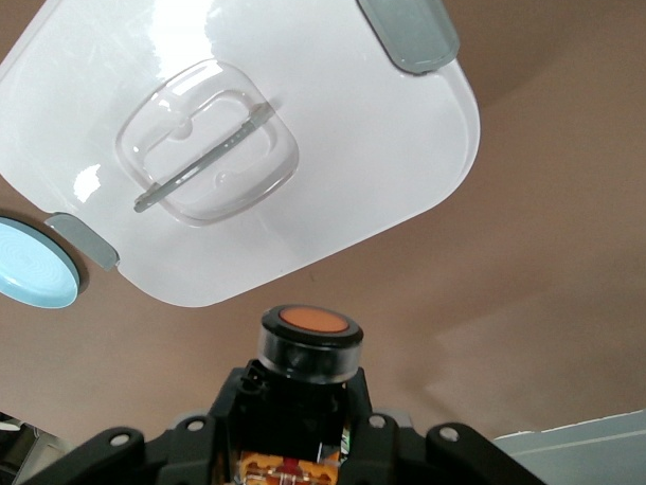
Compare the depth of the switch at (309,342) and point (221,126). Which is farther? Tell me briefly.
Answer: I think point (221,126).
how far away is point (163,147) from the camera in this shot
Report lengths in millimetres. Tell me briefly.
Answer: Roughly 281mm.
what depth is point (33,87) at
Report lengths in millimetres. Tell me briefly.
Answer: The camera is 264mm from point (33,87).
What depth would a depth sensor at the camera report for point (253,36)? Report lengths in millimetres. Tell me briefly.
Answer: 223mm.
